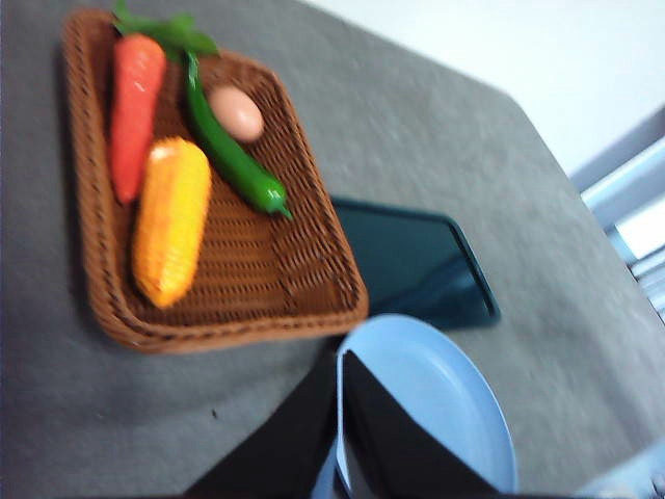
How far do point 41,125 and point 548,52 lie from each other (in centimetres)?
104.8

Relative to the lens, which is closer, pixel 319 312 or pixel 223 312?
pixel 223 312

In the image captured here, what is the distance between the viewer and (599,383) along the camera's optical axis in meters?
0.644

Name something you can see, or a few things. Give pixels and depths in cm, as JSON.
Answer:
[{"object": "light-blue plate", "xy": [446, 394], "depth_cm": 45.4}, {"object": "tan egg-like ball", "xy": [238, 112], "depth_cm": 43.6}, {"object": "corn", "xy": [171, 220], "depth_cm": 31.4}, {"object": "green pepper", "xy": [233, 156], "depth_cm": 41.3}, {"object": "brown wicker basket", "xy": [313, 287], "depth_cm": 38.8}, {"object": "carrot", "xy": [134, 104], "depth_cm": 36.0}]

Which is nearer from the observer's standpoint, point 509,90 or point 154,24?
point 154,24

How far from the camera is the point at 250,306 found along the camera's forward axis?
0.369 m

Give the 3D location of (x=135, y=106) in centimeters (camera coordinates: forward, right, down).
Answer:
(36.0, -15.5, -10.9)

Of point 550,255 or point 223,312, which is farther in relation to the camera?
point 550,255

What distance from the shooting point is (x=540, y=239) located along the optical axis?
792 millimetres

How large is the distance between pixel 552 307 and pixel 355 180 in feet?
1.157

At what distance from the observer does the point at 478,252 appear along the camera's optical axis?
0.650 metres

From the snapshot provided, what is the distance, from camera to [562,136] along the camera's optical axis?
137.8 cm

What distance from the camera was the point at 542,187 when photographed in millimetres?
933

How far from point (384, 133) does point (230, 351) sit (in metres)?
0.435

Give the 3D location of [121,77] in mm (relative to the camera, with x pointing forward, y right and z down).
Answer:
(363, -168, -132)

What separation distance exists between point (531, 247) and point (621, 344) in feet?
0.686

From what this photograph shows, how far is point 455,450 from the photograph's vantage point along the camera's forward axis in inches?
16.68

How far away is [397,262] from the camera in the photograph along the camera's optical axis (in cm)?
52.5
